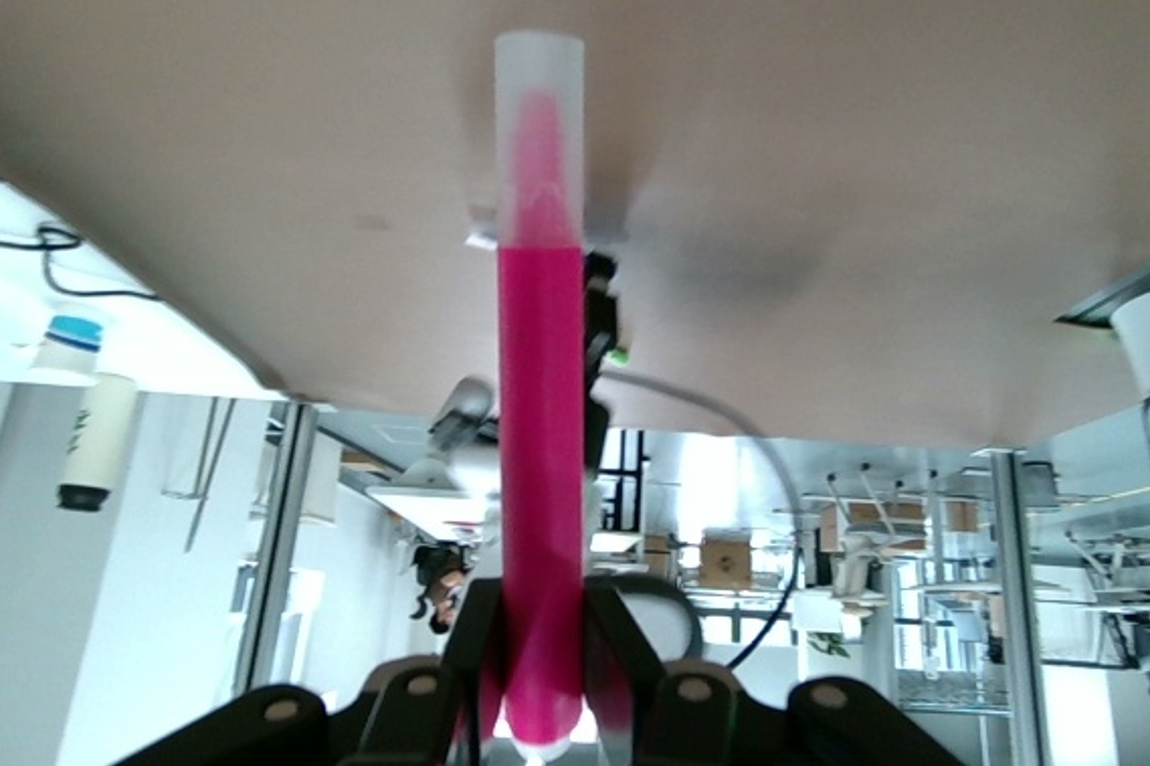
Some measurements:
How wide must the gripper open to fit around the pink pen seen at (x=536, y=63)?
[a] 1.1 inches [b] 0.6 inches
[b] 0.6 inches
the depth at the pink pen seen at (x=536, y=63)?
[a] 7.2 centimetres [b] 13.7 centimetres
[b] 13.7 centimetres
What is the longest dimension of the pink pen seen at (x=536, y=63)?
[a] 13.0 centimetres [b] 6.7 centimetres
[a] 13.0 centimetres
